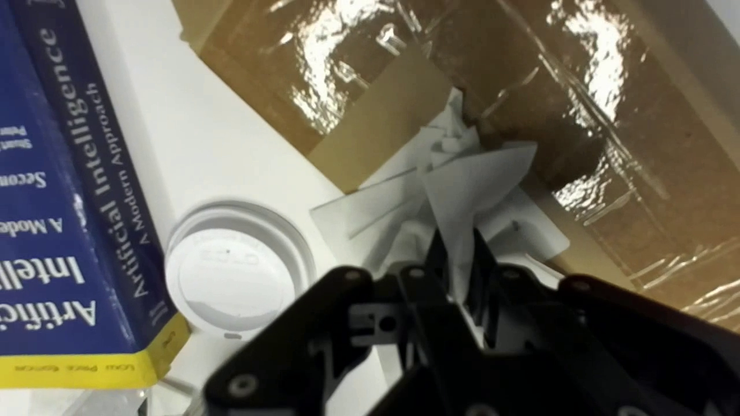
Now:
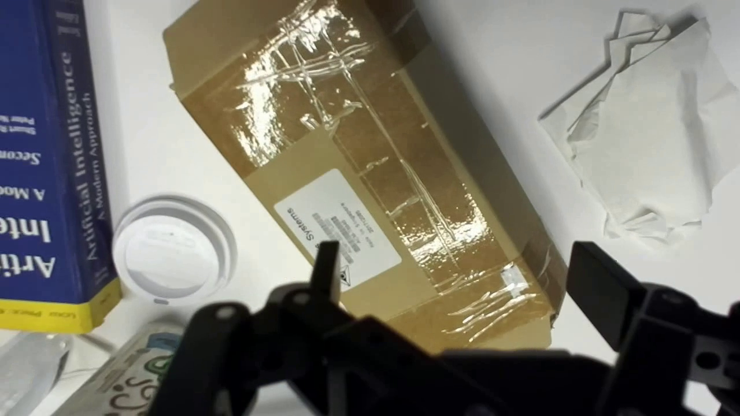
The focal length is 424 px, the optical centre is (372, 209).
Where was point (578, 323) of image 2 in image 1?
out of view
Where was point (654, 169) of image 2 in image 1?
out of view
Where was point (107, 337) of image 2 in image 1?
[184, 379]
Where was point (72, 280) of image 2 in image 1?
[120, 325]
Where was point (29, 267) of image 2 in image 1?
[70, 315]
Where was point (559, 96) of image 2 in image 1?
out of view
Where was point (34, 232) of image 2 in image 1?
[65, 272]
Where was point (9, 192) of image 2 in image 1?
[24, 227]
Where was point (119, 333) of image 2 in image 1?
[196, 373]
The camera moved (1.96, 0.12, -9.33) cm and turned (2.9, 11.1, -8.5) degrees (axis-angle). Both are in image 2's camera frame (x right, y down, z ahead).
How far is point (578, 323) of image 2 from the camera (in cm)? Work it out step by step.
Match in image 1: out of view, so can't triangulate
Estimated depth ≈ 35.5 cm
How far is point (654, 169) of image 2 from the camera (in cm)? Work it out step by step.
Match in image 1: out of view, so can't triangulate
Estimated depth ≈ 30.3 cm
